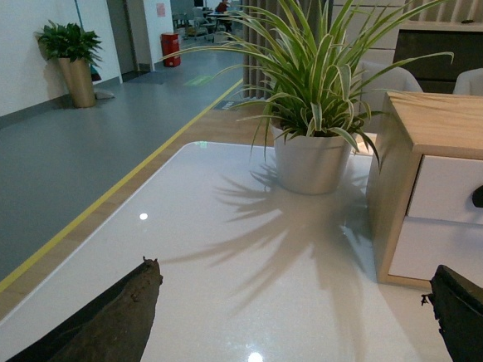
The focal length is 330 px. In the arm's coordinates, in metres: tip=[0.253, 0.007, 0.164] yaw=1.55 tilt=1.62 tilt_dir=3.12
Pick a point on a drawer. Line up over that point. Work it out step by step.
Drawer: pixel (451, 189)
Spot straight below the gripper: below the picture
Offset right in the picture ≈ 0.207 m
Offset up in the picture ≈ 0.254 m
Picture right, in the arm's axes = (cos(yaw), sin(yaw)) = (cos(1.55), sin(1.55)) = (0.021, 1.000)
Picture up, in the arm's axes = (-sin(yaw), cos(yaw)) = (-1.000, 0.021)
Move = offset right * picture right + offset up * picture up = 0.207 * (0.021, 1.000) + 0.254 * (-1.000, 0.021) = (-0.250, 0.212) m
Target = tip + move = (0.253, 0.007) + (-0.250, 0.212) = (0.003, 0.219) m
Distance to move = sqrt((-0.250)^2 + 0.212^2) = 0.328 m
Lined up to begin with (within 0.02 m)? 0.328 >= 0.02, so no
